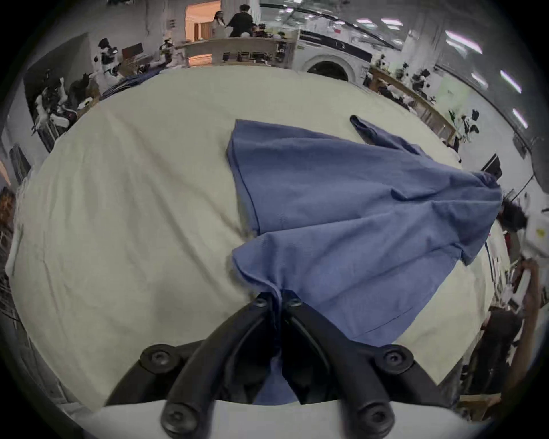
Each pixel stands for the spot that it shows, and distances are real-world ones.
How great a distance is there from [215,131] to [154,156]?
0.09m

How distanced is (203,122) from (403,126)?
601 mm

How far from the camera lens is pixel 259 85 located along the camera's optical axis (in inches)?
12.53

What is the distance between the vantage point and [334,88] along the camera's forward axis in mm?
429

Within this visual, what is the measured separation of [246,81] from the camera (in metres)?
0.33

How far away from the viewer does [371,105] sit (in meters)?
0.40

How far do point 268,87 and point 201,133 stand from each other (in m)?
0.26

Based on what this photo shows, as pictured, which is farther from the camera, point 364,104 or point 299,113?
point 364,104

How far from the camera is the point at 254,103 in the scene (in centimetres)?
24.7

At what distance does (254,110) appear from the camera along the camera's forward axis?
0.760 feet

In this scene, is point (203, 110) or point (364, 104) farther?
point (364, 104)

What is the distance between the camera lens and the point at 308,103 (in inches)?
11.27

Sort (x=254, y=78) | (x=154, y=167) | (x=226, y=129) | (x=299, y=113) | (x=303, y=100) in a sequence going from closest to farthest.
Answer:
(x=154, y=167)
(x=226, y=129)
(x=299, y=113)
(x=303, y=100)
(x=254, y=78)

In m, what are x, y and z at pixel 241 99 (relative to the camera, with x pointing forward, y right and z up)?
(0.254, -0.064, 0.233)

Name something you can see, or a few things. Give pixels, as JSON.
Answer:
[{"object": "shirt", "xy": [356, 214]}]

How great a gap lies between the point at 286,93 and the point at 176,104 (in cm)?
24.1

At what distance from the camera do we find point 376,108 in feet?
1.31

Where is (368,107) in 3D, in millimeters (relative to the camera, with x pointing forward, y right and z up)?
(380, 297, 358)
